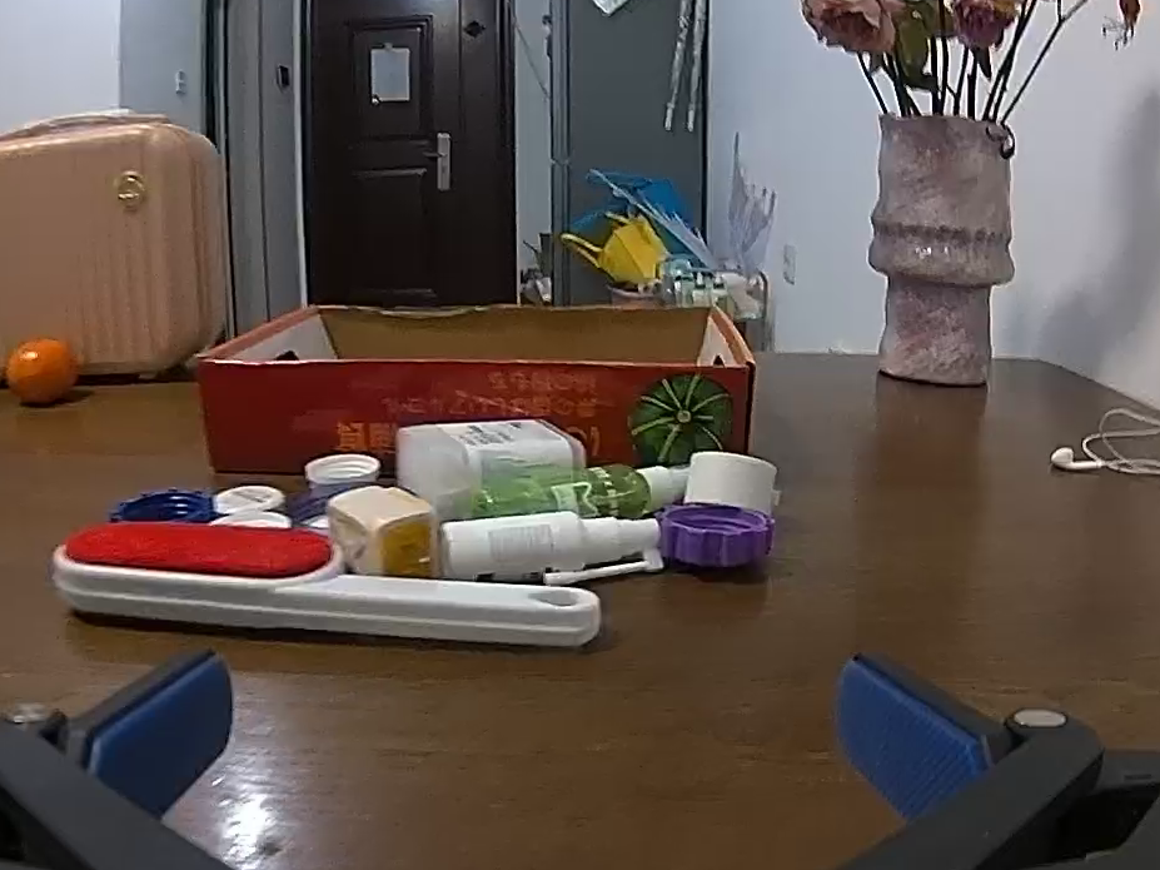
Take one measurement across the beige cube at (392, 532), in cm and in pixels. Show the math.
Real size: about 4.7 cm
Edge pixels: (329, 532), (438, 532)
Size in pixels = 438 - 329 = 109 px
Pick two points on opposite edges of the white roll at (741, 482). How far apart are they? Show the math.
Real size: about 4.4 cm
Edge pixels: (686, 475), (775, 487)
Size in pixels = sqrt((775 - 686)^2 + (487 - 475)^2) = 90 px
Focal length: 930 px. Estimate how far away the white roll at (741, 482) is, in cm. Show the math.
Depth = focal length * real size / size in pixels = 930 * 4.4 / 90 = 45.5 cm
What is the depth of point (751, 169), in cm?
243.6
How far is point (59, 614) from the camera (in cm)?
36.0
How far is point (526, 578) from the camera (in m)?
0.392
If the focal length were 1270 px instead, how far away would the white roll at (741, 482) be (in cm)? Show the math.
Depth = focal length * real size / size in pixels = 1270 * 4.4 / 90 = 62.1 cm
